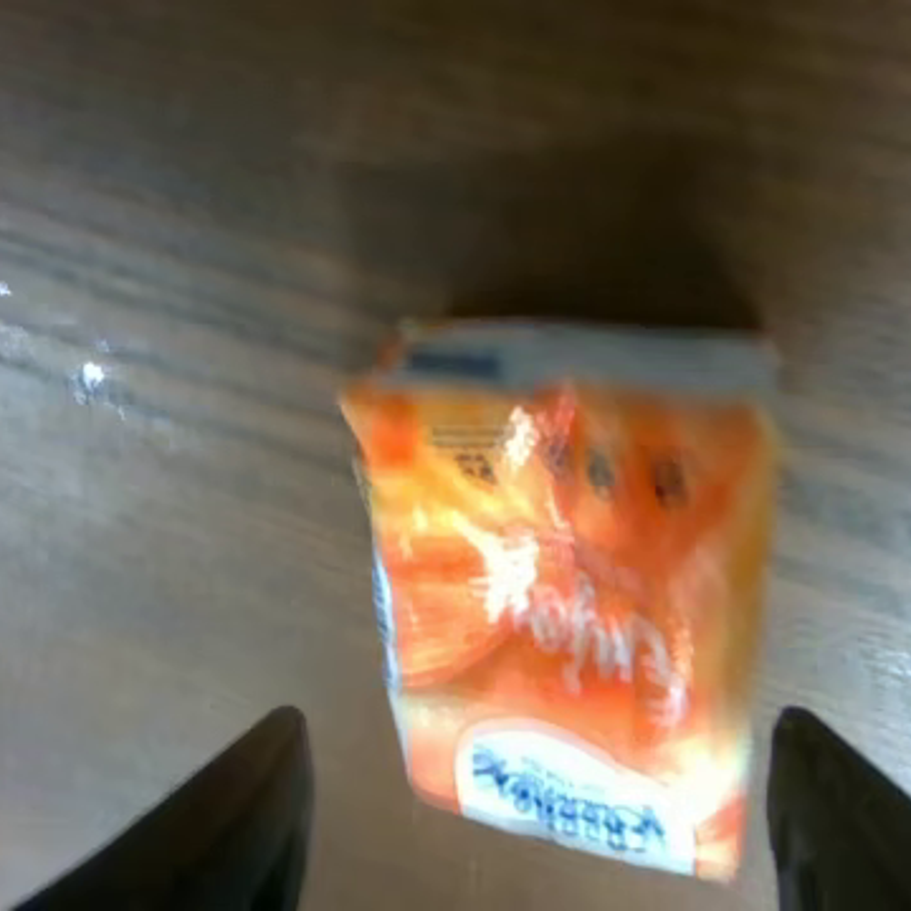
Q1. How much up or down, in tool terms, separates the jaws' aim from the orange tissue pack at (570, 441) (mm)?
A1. up 37 mm

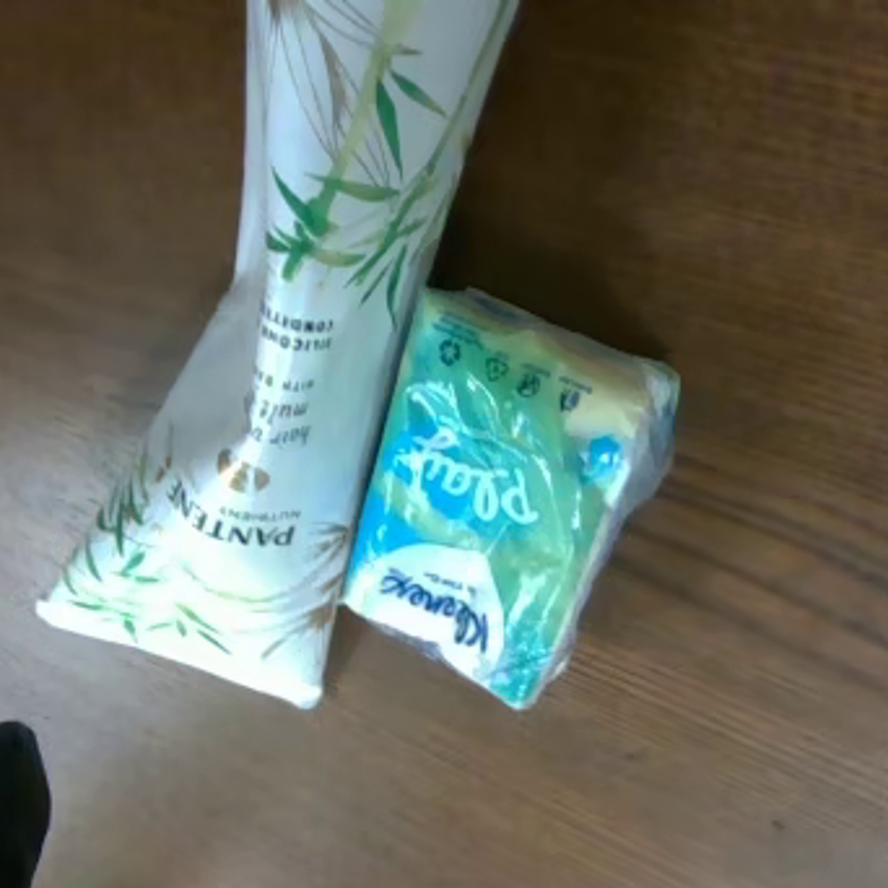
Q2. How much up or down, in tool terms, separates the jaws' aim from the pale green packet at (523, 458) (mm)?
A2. up 7 mm

